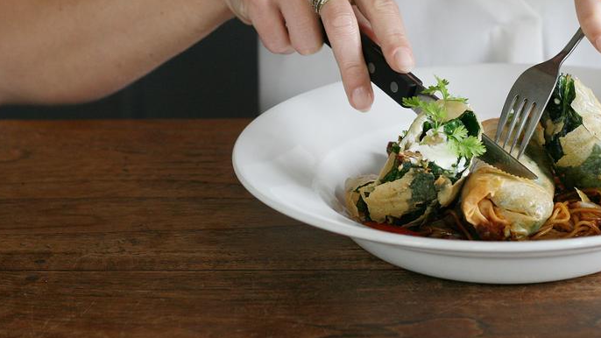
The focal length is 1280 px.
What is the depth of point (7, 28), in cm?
92.3
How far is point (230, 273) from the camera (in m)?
0.64
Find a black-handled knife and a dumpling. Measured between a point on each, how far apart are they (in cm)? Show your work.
Black-handled knife: at (416, 88), depth ≈ 65.8 cm
Dumpling: at (421, 166), depth ≈ 63.2 cm
Difference in the image plane ≈ 3.9 cm
Depth difference = 65.8 − 63.2 = 2.6 cm
Total distance = √(difference in the image plane² + depth difference²) = √(3.9² + 2.6²) = 4.7 cm
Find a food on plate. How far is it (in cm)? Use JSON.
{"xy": [491, 193], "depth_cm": 62.5}
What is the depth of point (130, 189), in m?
0.74
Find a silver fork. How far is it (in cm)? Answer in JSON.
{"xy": [530, 101], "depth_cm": 69.6}
